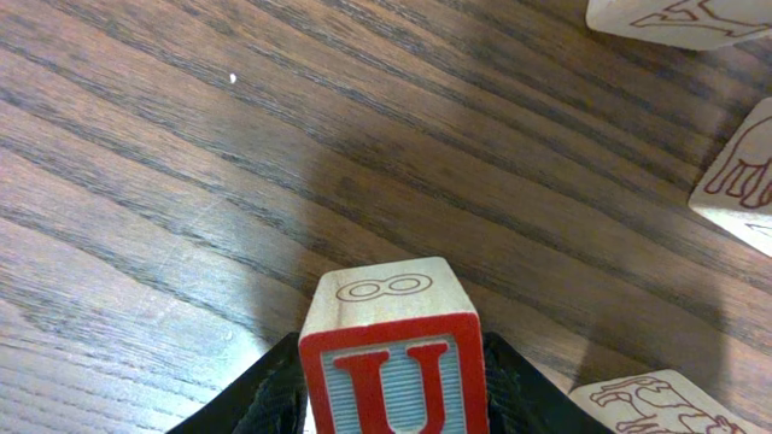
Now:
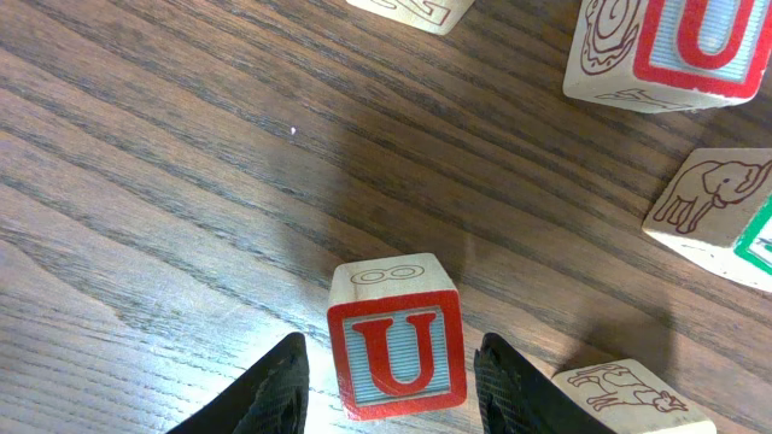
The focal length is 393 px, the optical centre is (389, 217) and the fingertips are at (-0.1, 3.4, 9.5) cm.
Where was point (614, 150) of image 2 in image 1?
[653, 101]
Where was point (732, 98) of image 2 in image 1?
out of view
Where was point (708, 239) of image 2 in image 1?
out of view
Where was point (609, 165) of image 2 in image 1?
[647, 122]
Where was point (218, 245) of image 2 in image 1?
[145, 227]
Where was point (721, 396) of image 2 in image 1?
out of view
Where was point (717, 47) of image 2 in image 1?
out of view
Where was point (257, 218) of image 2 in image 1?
[192, 193]
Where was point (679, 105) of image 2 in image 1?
[753, 26]
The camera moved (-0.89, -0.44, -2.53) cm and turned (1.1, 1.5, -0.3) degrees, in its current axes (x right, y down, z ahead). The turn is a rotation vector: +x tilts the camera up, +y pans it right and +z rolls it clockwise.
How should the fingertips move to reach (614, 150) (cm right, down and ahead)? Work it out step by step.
Same point in image 1: (653, 101)
Lens distortion: small
Corrected for the turn = (653, 101) rotated by (-1.1, -1.5, 0.3) degrees = (638, 112)
Parallax in y = 112 - 150 = -38 px
Pixels from centre = 112 - 217 = -105 px
Depth = (focal length * move down - pixels from centre * move ahead) / parallax = (393 * (-0.44) - (-105) * (-2.53)) / (-38) = (-172.92 - 265.65) / (-38) = -438.57 / (-38) = 11.5 cm
Right of the camera = (x - centre x) * depth / focal length = (614 - 389) * 11.5 / 393 = 6.6 cm
Down from the camera = (y - centre y) * depth / focal length = (150 - 217) * 11.5 / 393 = -2.0 cm
Offset = (right, down, depth) - fingertips = (6.6, -2.0, 11.5) - (-0.1, 3.4, 9.5) = (6.7, -5.4, 2.0) cm
Between the fingers? no
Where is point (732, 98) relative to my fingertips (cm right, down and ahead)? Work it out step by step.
Same point in image 1: out of view, so can't triangulate
Estimated depth: about 8.5 cm
Right of the camera = (x - centre x) * depth / focal length = (732 - 389) * 8.5 / 393 = 7.4 cm
Down from the camera = (y - centre y) * depth / focal length = (98 - 217) * 8.5 / 393 = -2.6 cm
Offset = (right, down, depth) - fingertips = (7.4, -2.6, 8.5) - (-0.1, 3.4, 9.5) = (7.5, -6.0, -1.0) cm
Between the fingers? no
